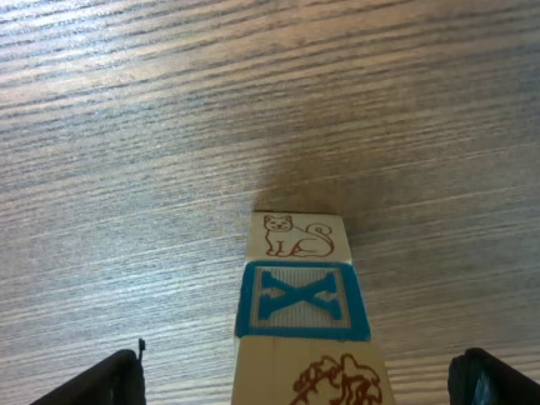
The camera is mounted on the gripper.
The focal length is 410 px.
the cube at 300,301 grasp width = 3.1 centimetres
